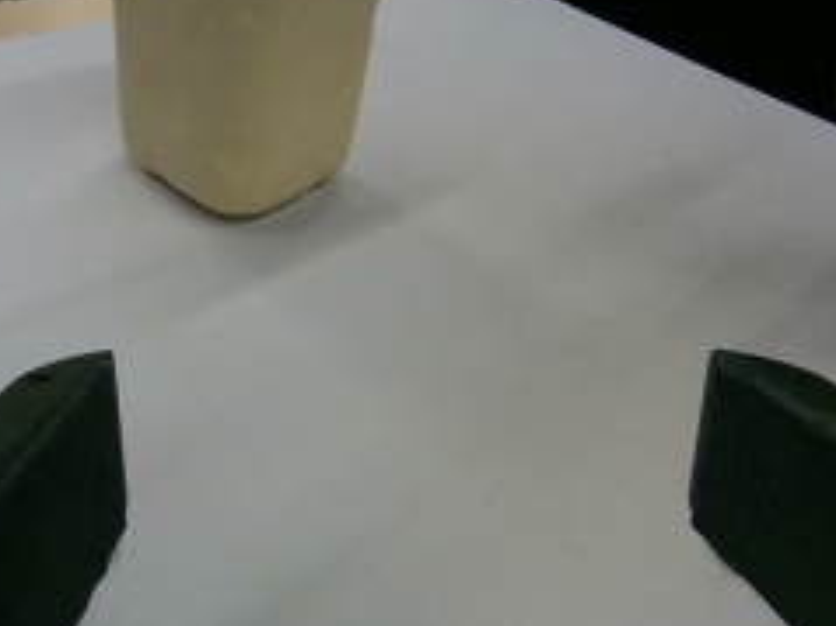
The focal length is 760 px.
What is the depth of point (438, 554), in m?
0.220
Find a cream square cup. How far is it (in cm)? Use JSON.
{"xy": [243, 19], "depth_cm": 25.7}
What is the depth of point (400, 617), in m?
0.204
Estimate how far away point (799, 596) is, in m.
0.081
